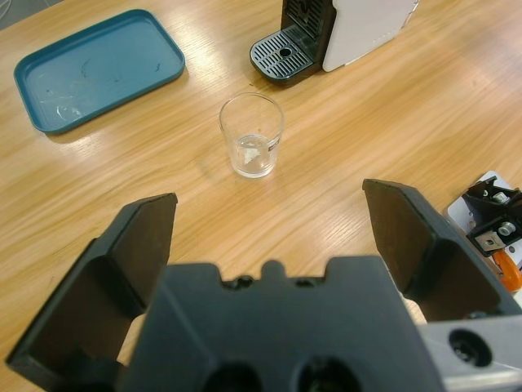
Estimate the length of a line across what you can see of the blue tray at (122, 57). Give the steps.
True size ~ 24.5 cm
Edge pixels: (24, 104), (168, 35)
Apparent size = sqrt((168 - 24)**2 + (104 - 35)**2) = 160 px
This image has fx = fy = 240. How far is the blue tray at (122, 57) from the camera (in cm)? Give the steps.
Depth = focal length * true size / apparent size = 240 * 24.5 / 160 = 36.8 cm
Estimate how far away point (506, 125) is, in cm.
38.5
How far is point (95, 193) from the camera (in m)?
0.32
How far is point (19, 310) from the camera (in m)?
0.28
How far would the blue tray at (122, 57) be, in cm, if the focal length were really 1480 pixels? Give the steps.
Depth = focal length * true size / apparent size = 1480 * 24.5 / 160 = 226.6 cm
